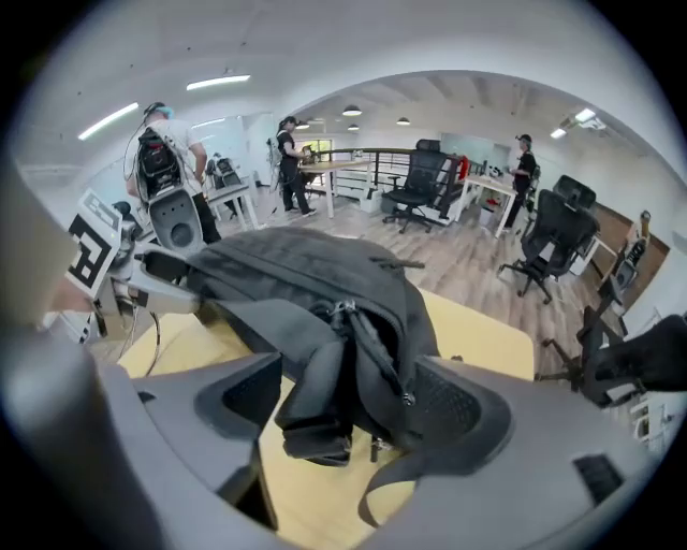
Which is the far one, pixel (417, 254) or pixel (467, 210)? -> pixel (467, 210)
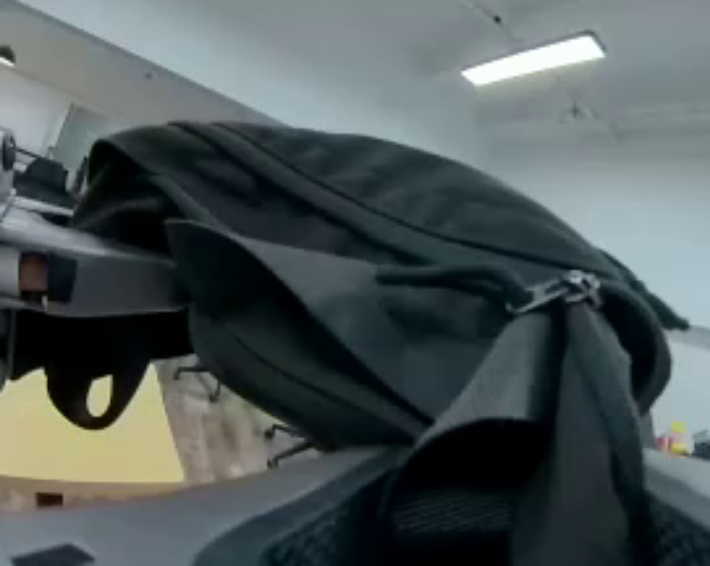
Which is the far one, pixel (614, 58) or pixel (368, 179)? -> pixel (614, 58)
